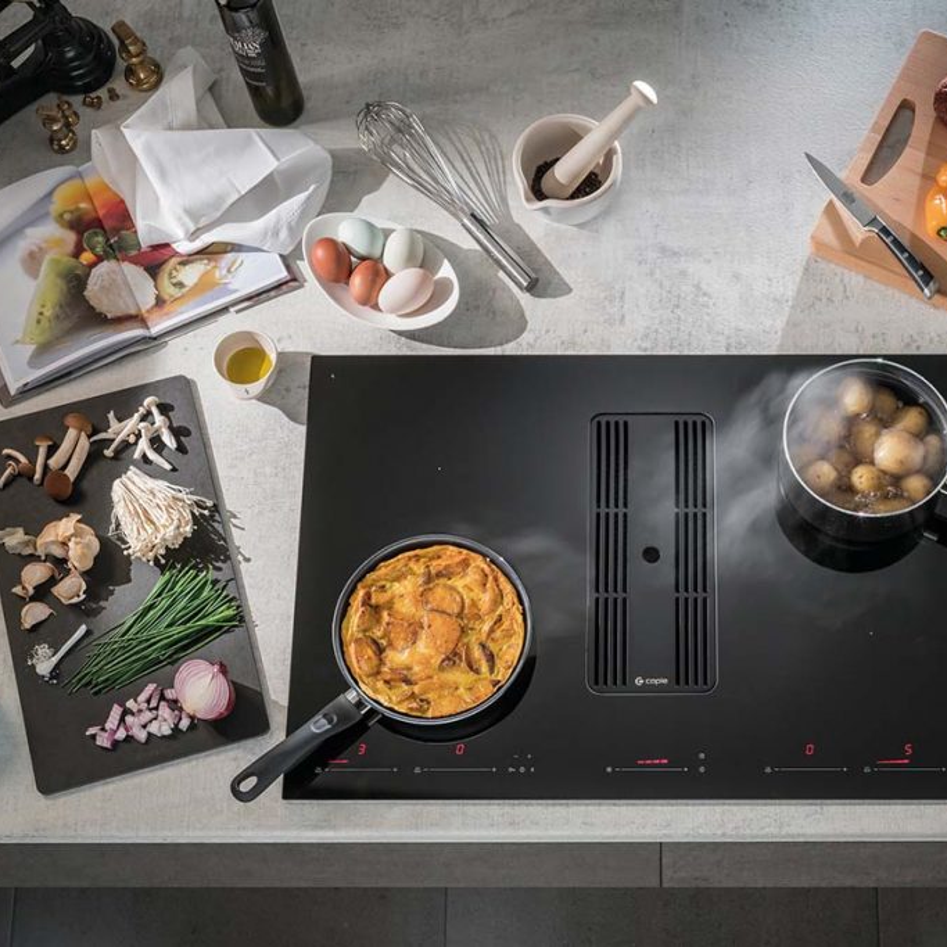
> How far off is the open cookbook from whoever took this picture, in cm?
197
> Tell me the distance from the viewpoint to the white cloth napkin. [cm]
195
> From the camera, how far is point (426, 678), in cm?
175
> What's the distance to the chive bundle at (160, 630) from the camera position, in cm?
184
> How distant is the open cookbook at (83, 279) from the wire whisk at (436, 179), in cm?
45
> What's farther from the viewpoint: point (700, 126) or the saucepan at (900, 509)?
point (700, 126)
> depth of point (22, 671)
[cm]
185
